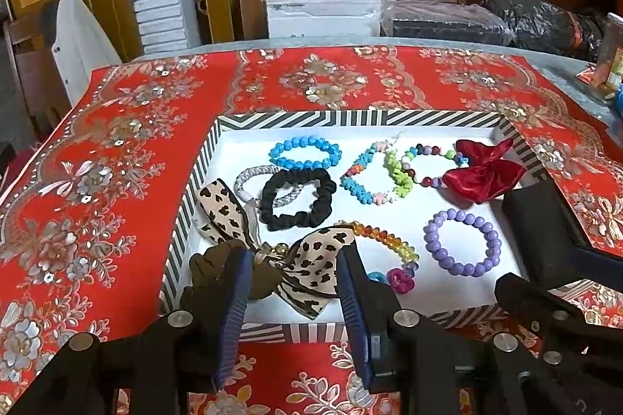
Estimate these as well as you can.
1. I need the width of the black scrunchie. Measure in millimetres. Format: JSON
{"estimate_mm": 62}
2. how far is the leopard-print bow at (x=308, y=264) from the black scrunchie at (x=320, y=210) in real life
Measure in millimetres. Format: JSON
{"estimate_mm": 69}
